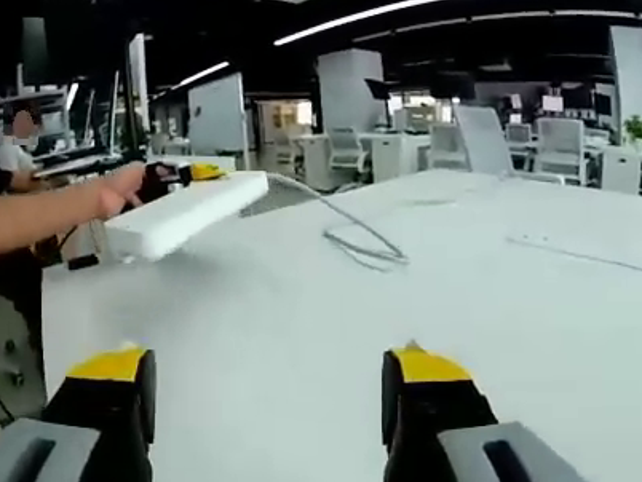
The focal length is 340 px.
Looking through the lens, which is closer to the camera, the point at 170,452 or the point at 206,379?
the point at 170,452

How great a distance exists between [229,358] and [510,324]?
0.815 ft

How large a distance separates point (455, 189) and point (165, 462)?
33.48 inches

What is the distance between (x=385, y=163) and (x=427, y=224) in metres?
3.188

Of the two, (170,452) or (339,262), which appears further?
(339,262)

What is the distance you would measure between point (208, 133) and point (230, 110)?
16.65 inches

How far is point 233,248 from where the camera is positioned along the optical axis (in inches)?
19.59

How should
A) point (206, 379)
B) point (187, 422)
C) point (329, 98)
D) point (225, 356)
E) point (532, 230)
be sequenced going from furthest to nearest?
1. point (329, 98)
2. point (532, 230)
3. point (225, 356)
4. point (206, 379)
5. point (187, 422)

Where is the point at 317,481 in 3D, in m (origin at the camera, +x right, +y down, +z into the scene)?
(0.004, 0.130, 0.148)

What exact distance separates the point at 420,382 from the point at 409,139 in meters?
3.746

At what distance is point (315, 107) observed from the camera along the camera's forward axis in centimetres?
527.1

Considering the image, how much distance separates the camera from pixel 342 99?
5359 mm

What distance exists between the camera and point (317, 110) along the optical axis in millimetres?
5400

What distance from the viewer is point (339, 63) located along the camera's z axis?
203.84 inches

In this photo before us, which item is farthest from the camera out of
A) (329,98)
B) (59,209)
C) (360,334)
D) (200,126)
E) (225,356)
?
(329,98)

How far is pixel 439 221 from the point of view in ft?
1.908

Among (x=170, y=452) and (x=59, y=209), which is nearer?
(x=170, y=452)

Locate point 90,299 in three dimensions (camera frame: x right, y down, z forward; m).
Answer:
(-0.266, 0.077, 0.325)

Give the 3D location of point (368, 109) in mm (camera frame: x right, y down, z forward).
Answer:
(870, -2251, 5505)

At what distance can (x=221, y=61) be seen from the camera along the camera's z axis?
4583mm

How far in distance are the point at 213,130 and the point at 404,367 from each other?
2788 millimetres

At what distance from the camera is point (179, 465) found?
150mm

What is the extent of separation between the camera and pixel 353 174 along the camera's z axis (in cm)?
408.6
